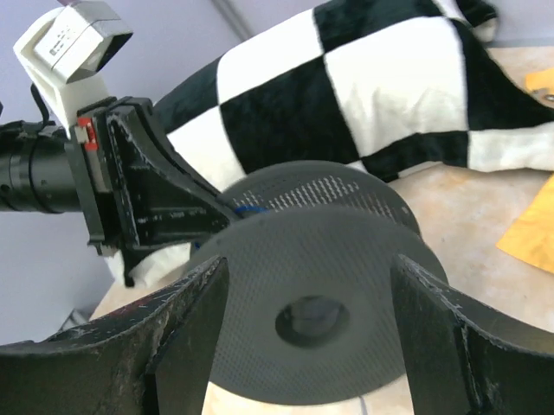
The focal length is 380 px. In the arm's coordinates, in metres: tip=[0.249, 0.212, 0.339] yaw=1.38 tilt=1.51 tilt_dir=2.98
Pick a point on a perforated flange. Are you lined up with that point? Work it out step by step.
Perforated flange: pixel (315, 259)
Spot straight below the gripper: (451, 397)
Error right in the image ~ -0.029 m
Error up in the image ~ 0.040 m
Image right, in the arm's axes = (cos(yaw), sin(yaw)) = (cos(1.38), sin(1.38)) = (0.190, 0.982)
Image up, in the arm's axes = (-sin(yaw), cos(yaw)) = (-0.982, 0.190)
Move = error right * image right + error up * image up = -0.029 * (0.190, 0.982) + 0.040 * (-0.982, 0.190) = (-0.045, -0.021) m
Goal = tip + move = (0.249, 0.212) + (-0.045, -0.021) = (0.204, 0.191) m
Distance to move = sqrt((-0.045)**2 + (-0.021)**2) = 0.050 m
Lined up (within 0.02 m)? 0.050 >= 0.02, so no
